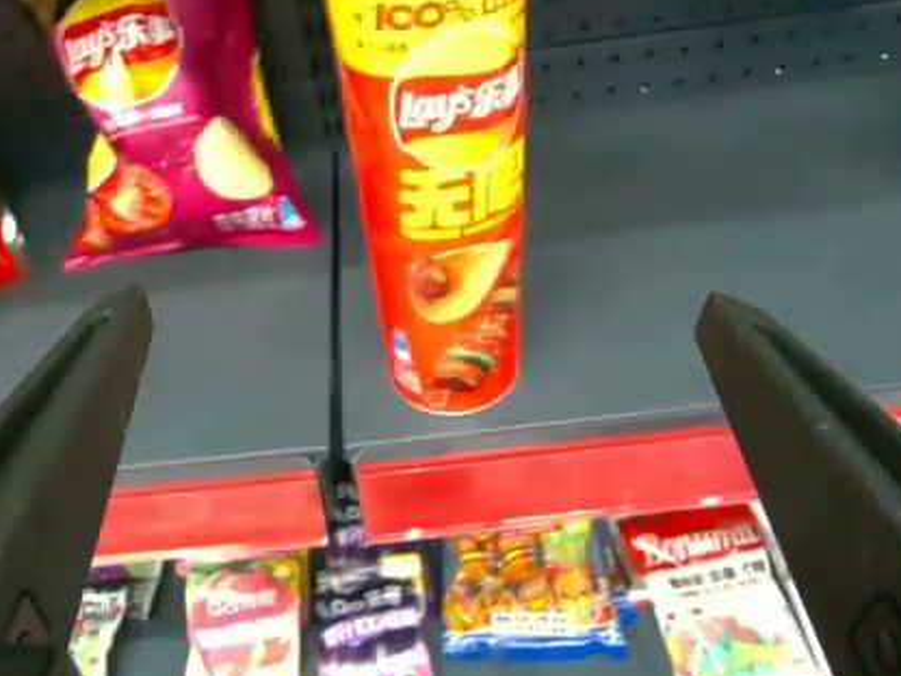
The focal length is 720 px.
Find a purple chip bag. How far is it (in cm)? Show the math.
Position in the image: (369, 596)
Opposite edges: (317, 636), (419, 630)
Apparent size = sqrt((419 - 317)^2 + (636 - 630)^2) = 102 px
Physical size ≈ 9.7 cm
Depth = focal length * physical size / apparent size = 720 * 9.7 / 102 = 68.5 cm
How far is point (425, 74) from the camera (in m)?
0.22
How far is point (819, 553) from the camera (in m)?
0.09
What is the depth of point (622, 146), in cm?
48.8
